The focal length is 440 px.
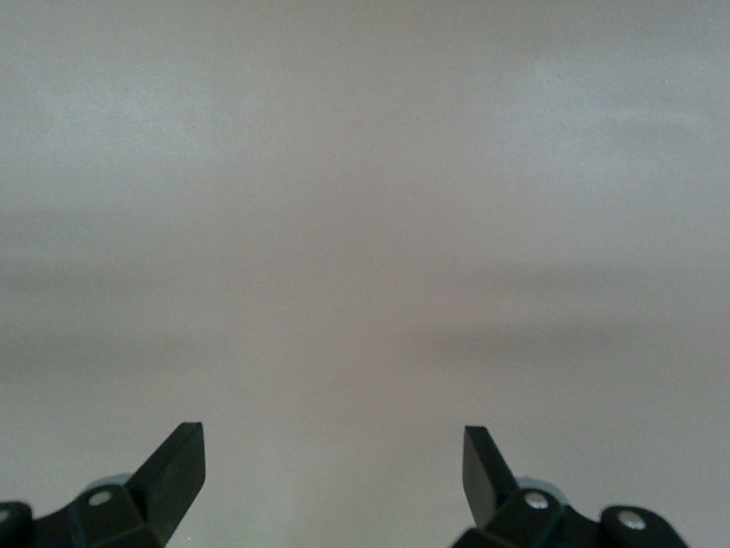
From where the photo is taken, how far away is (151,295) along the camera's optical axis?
0.520 m

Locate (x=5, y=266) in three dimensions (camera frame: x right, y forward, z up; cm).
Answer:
(-42.1, 50.7, 1.1)

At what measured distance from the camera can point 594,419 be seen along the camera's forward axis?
57.2cm

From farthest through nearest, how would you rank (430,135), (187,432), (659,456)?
(659,456) → (430,135) → (187,432)

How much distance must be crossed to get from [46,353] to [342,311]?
36.3 centimetres

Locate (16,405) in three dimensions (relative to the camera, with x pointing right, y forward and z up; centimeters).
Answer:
(-43.5, 54.2, -16.1)

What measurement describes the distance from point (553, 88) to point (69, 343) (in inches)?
25.18

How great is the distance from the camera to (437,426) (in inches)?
22.30

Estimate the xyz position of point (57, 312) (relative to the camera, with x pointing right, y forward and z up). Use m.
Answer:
(-0.369, 0.520, -0.043)

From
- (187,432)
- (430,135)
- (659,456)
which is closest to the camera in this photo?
(187,432)

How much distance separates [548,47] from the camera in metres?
0.481

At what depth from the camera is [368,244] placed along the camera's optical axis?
1.696 feet

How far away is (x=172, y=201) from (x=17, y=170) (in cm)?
17.2

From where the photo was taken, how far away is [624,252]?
53.0cm

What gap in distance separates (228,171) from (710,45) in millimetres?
553

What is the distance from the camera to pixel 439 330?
1.774 ft

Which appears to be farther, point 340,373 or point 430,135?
point 340,373

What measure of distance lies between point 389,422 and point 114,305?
1.197ft

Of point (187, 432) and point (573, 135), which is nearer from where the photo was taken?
point (187, 432)

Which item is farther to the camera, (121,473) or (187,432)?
(121,473)

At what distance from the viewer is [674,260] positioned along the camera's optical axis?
0.534 meters

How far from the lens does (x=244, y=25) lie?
466mm

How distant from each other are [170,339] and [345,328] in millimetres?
211
